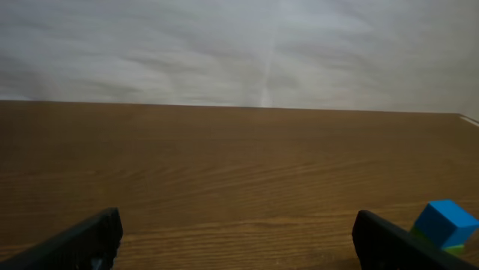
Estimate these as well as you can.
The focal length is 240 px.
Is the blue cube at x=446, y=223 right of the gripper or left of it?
right
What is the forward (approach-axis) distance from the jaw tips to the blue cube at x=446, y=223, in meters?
0.127
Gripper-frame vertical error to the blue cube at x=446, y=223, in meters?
0.120 down
